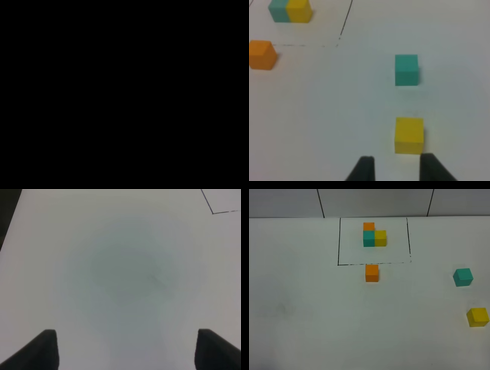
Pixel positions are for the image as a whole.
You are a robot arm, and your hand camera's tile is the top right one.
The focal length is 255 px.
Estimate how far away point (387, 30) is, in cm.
53.1
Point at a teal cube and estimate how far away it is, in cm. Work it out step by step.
Position in the image: (406, 70)
Edge pixels: (407, 54), (407, 85)
Span in pixels = 85 - 54 = 31 px
Physical span ≈ 5.2 cm
Depth = focal length * physical span / span in pixels = 255 * 5.2 / 31 = 42.8 cm
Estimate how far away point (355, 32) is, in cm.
53.0
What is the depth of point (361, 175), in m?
0.10
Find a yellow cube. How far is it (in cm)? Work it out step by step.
Position in the image: (409, 135)
Edge pixels: (408, 153), (410, 117)
Span in pixels = sqrt((410 - 408)^2 + (153 - 117)^2) = 36 px
Physical span ≈ 5.0 cm
Depth = focal length * physical span / span in pixels = 255 * 5.0 / 36 = 35.4 cm
